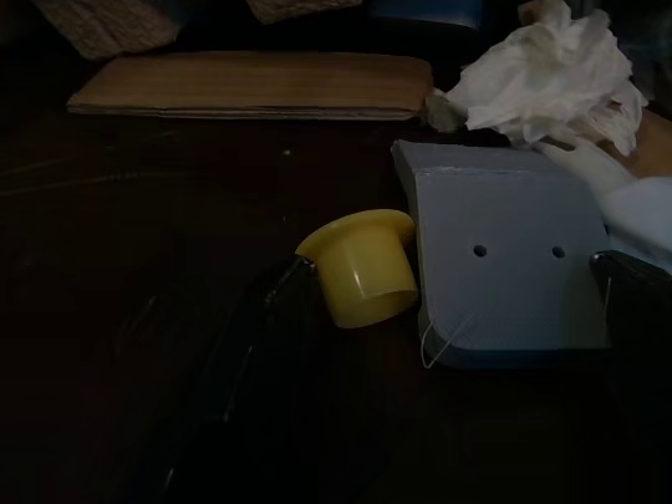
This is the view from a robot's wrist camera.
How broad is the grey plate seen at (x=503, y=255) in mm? Roughly 45 mm.
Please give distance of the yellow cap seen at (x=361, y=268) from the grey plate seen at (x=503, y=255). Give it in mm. Roughly 32 mm.
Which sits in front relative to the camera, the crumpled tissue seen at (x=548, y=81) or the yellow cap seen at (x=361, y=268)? The yellow cap.
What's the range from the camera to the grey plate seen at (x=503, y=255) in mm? Roughly 115 mm.
